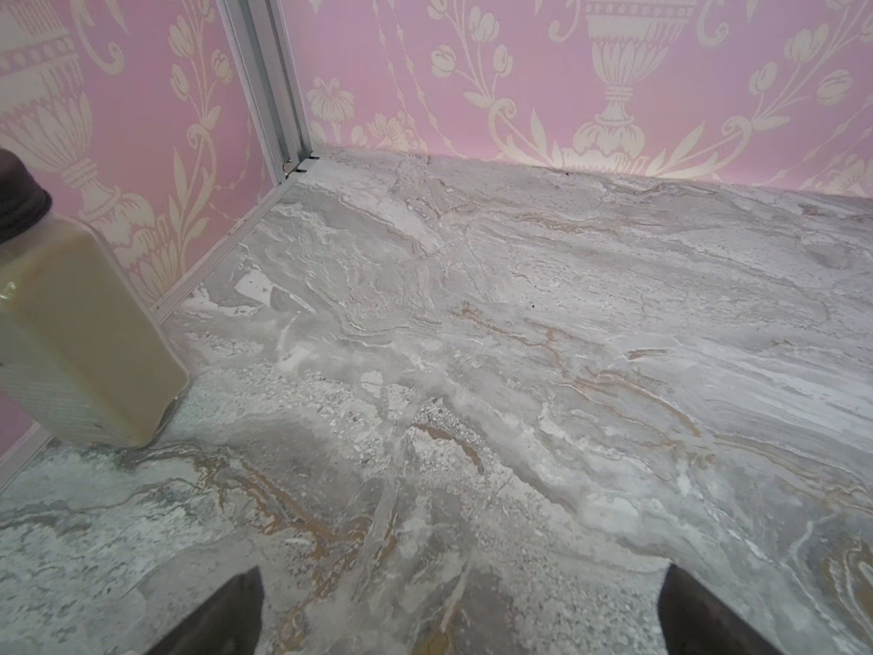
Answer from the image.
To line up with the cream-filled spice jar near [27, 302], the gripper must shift left.
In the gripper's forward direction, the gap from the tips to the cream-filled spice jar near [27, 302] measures 6.3 cm.
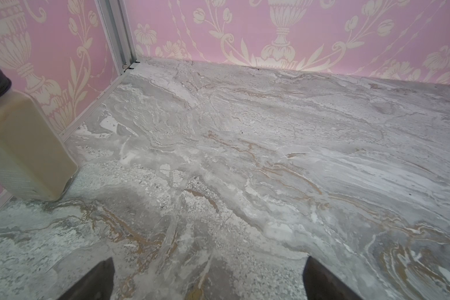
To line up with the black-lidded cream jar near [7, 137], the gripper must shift left.
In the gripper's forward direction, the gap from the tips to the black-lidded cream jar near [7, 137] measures 6.6 cm.
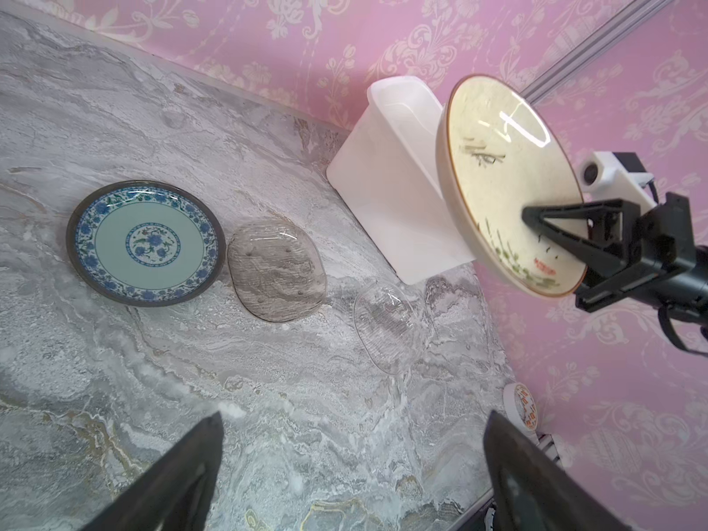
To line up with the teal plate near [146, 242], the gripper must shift left.
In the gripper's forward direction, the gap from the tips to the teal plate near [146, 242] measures 26.1 cm.
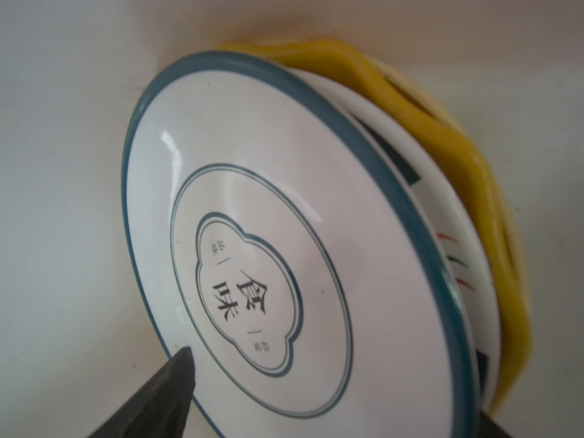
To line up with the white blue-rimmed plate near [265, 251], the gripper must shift left.
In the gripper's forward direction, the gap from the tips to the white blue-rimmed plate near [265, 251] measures 2.2 cm.
